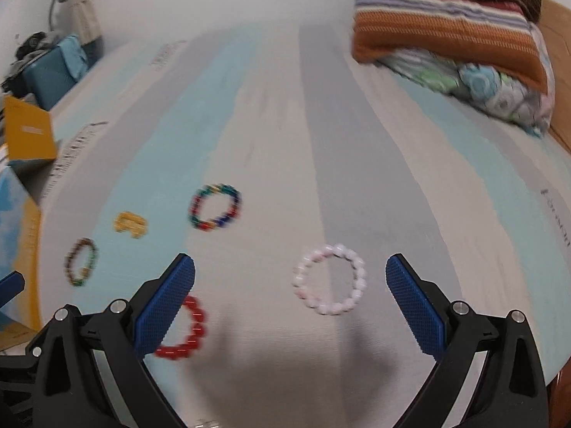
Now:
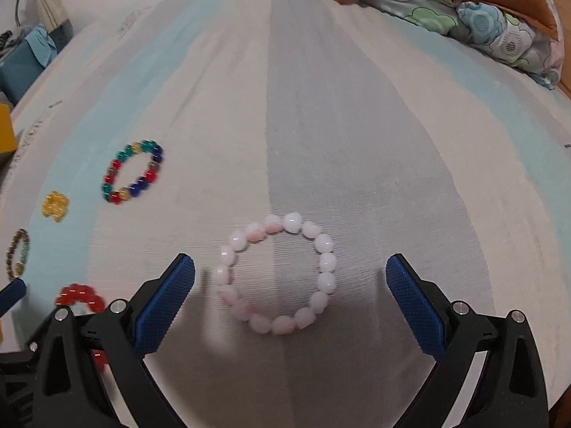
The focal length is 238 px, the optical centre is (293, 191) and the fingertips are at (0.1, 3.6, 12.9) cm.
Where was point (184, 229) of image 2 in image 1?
[268, 253]
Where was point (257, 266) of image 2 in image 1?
[319, 275]
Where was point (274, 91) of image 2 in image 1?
[316, 155]
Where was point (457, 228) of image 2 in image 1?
[439, 258]
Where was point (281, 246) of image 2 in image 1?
[333, 264]
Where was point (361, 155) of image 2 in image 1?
[378, 209]
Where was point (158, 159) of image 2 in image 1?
[238, 201]
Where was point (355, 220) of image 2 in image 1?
[375, 250]
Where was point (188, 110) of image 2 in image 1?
[253, 163]
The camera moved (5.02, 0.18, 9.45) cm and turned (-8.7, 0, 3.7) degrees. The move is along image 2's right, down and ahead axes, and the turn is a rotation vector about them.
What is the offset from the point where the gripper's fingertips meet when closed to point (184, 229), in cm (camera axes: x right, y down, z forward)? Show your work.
Match in image 1: (268, 253)
Lens distortion: too large to triangulate
Depth by eye ≈ 14.7 cm
Right of the camera ≈ -7.3 cm
Down from the camera ≈ 2.5 cm
Offset = (right, down, depth) − fingertips = (-7.3, 2.5, 14.7) − (0.1, 3.6, 12.9) = (-7.4, -1.1, 1.8) cm
Between the fingers? no
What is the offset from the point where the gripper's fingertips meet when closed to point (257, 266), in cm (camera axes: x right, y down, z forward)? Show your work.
Match in image 1: (319, 275)
Lens distortion: small
Without the rotation = (319, 275) rotated by (8.7, 0, -3.7) degrees = (322, 234)
Disparity in x = 322 − 257 = 65 px
Pixels from centre = 322 − 293 = 29 px
Depth = (focal length × move right − pixels from centre × move ahead) / disparity = (238 × 5.02 − 29 × 9.45) / 65 = (1194.76 − 274.05) / 65 = 920.71 / 65 = 14.2 cm
Right of the camera ≈ -2.2 cm
Down from the camera ≈ 4.7 cm
Offset = (right, down, depth) − fingertips = (-2.2, 4.7, 14.2) − (0.1, 3.6, 12.9) = (-2.3, 1.1, 1.3) cm
Between the fingers? maybe
